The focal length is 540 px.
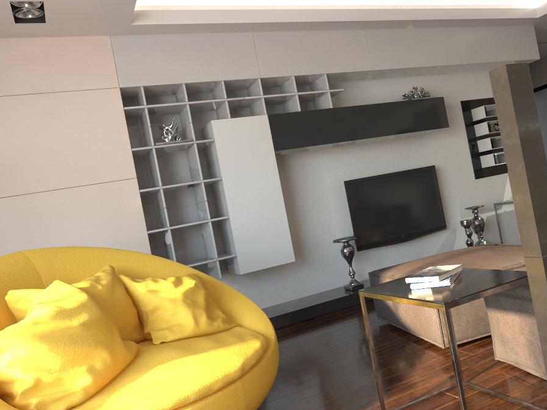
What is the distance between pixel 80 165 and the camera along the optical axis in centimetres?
412

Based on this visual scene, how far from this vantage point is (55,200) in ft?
13.3

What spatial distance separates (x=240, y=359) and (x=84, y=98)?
265 centimetres

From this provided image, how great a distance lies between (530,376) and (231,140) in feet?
9.70

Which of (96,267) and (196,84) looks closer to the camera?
(96,267)

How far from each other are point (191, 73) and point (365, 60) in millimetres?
1646

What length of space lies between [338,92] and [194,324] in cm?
297

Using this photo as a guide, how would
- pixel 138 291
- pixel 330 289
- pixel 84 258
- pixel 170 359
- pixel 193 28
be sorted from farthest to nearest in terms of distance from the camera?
pixel 330 289 > pixel 193 28 > pixel 84 258 > pixel 138 291 > pixel 170 359

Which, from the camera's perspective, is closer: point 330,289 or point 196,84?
point 196,84

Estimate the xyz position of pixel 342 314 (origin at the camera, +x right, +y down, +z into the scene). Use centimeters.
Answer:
(58, 91, 443)

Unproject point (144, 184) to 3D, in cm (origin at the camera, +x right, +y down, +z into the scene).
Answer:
(-105, -18, 461)

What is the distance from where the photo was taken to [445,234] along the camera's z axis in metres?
5.63

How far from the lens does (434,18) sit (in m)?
5.04

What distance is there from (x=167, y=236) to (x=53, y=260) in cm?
155

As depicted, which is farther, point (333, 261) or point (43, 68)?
point (333, 261)

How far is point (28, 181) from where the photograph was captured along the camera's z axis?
4007 mm

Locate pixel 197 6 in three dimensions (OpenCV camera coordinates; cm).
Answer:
(-60, -159, 439)

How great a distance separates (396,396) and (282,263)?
2196 millimetres

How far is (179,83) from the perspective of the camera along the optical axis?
14.4ft

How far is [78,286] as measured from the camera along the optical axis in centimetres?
259

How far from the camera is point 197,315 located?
268 centimetres

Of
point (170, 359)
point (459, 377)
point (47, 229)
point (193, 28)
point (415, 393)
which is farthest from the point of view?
point (193, 28)

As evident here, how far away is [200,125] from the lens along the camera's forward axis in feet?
15.7
